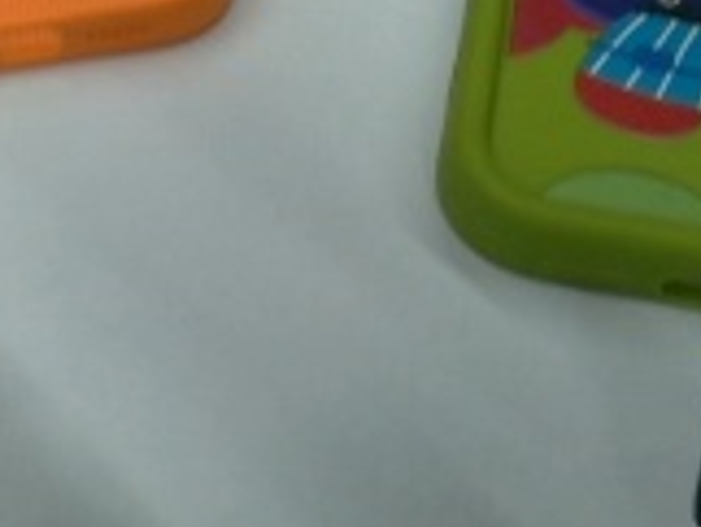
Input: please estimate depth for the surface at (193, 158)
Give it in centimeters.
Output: Maybe 15.1 cm.
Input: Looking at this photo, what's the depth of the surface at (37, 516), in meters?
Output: About 0.122 m.
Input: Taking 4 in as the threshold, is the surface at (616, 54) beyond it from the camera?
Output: yes
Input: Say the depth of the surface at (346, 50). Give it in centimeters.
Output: I'd say 16.3 cm.
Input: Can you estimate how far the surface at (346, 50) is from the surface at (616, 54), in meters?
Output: ~0.041 m
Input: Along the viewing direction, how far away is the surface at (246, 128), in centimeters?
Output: It's 15.4 cm away.
